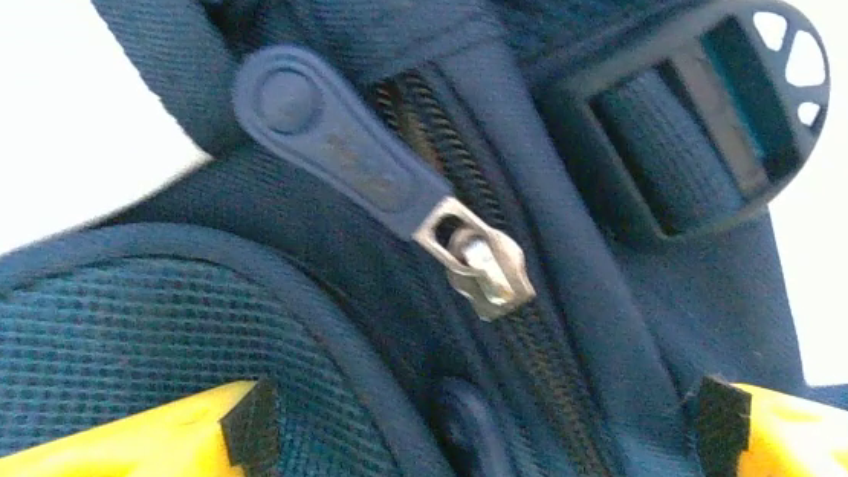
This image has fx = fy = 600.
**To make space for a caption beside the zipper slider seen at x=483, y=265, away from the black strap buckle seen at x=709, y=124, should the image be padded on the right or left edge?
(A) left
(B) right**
A

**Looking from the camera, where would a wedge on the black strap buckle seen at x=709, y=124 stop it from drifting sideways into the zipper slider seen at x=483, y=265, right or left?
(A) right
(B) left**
B

